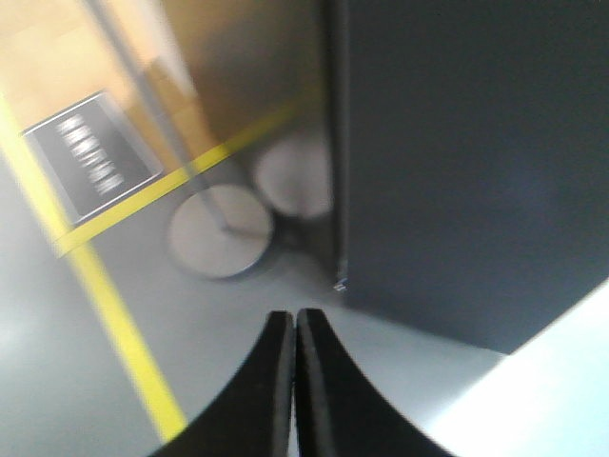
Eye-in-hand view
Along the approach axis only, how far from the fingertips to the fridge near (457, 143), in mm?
about 381 millimetres

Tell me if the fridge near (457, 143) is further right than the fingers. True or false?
true

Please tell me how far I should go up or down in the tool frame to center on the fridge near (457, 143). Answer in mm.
46 millimetres down

